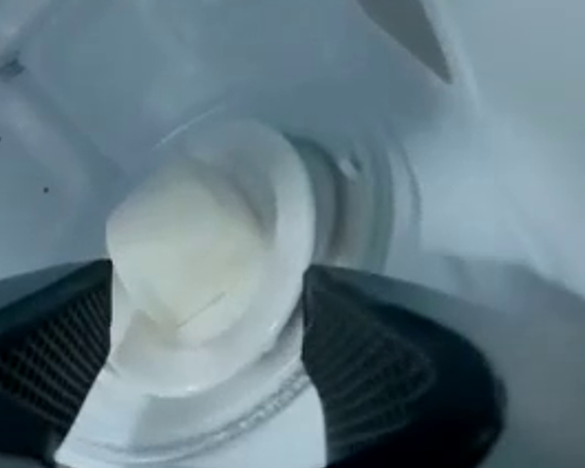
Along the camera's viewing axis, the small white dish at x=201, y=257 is 5.5 inches out.
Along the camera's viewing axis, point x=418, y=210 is 5.4 inches out.
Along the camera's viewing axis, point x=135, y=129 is 11.8 inches out.
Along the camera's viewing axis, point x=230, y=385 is 4.9 inches out.
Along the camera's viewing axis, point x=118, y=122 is 11.5 inches out.
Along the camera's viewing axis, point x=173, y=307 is 5.5 inches out.
